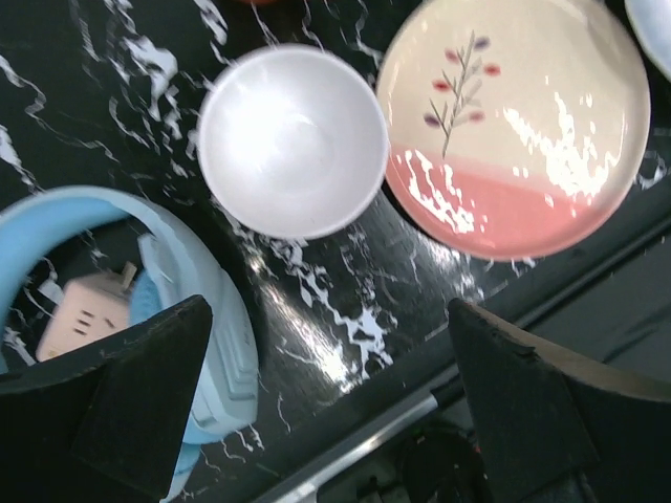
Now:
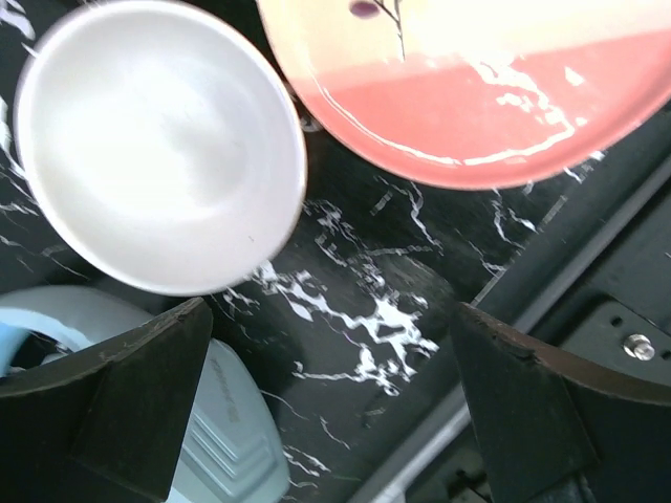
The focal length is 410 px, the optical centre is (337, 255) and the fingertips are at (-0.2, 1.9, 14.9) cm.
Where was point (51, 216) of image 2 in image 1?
[201, 141]
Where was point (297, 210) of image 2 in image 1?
[355, 215]
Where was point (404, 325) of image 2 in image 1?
[375, 335]
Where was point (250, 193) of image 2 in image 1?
[319, 194]
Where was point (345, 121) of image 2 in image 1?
[396, 175]
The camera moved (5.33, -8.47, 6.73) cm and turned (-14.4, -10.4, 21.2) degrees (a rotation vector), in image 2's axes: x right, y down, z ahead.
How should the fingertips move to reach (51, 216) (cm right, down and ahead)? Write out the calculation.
Same point in image 1: (201, 141)
Lens distortion: small
Without the rotation = (201, 141) rotated by (14.4, 10.4, -21.2) degrees = (218, 79)
Parallax in x = 218 - 51 = 167 px
Pixels from centre = 218 - 337 = -119 px
Depth = (focal length × move right - pixels from centre × move ahead) / parallax = (410 × 5.33 - (-119) × 6.73) / 167 = (2185.3 - (-800.87)) / 167 = 2986.17 / 167 = 17.9 cm
Right of the camera = (x - centre x) × depth / focal length = (51 - 337) × 17.9 / 410 = -12.5 cm
Down from the camera = (y - centre y) × depth / focal length = (216 - 255) × 17.9 / 410 = -1.7 cm
Offset = (right, down, depth) - fingertips = (-12.5, -1.7, 17.9) - (-0.2, 1.9, 14.9) = (-12.3, -3.6, 3.0) cm
Between the fingers? no
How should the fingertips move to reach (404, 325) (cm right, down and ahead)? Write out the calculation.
Same point in image 1: (375, 335)
Lens distortion: small
Without the rotation = (375, 335) rotated by (14.4, 10.4, -21.2) degrees = (458, 200)
Parallax in y = 200 - 325 = -125 px
Pixels from centre = 200 - 255 = -55 px
Depth = (focal length × move down - pixels from centre × move ahead) / parallax = (410 × (-8.47) - (-55) × 6.73) / (-125) = (-3472.7 - (-370.15)) / (-125) = -3102.55 / (-125) = 24.8 cm
Right of the camera = (x - centre x) × depth / focal length = (404 - 337) × 24.8 / 410 = 4.1 cm
Down from the camera = (y - centre y) × depth / focal length = (325 - 255) × 24.8 / 410 = 4.2 cm
Offset = (right, down, depth) - fingertips = (4.1, 4.2, 24.8) - (-0.2, 1.9, 14.9) = (4.3, 2.3, 9.9) cm
Between the fingers? no
